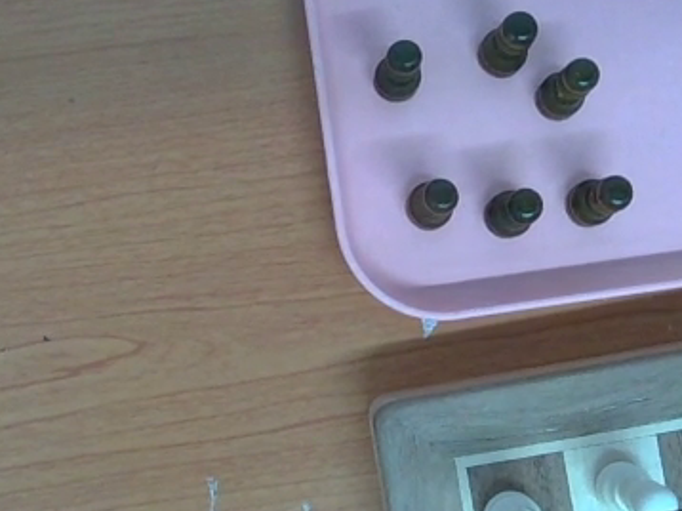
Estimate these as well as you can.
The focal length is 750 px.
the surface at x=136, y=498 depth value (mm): 244
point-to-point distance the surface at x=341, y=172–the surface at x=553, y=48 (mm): 85
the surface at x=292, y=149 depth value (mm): 258
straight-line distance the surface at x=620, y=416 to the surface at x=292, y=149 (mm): 136
